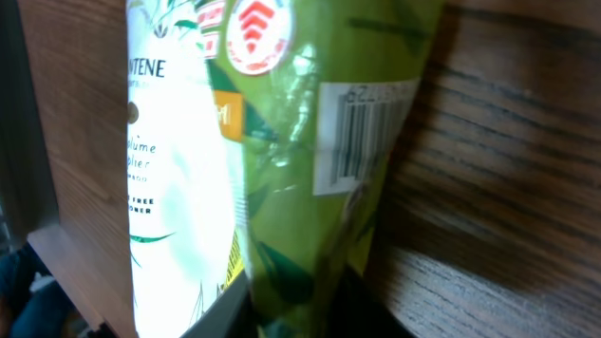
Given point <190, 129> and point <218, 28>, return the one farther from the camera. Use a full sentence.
When point <190, 129> and point <218, 28> are compared by camera distance, the farther is point <190, 129>.
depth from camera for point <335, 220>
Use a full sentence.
From the lens, point <335, 220> is about 6.7 cm away.
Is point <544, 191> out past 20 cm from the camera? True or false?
False.
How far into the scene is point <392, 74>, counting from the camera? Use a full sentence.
From where the picture was taken, point <392, 74> is about 6.4 cm away.
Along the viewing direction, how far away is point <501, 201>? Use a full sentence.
The distance between the lens and point <501, 201> is 8.2 cm.
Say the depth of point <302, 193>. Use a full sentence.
The z-distance from the camera to point <302, 193> is 6.4 cm.
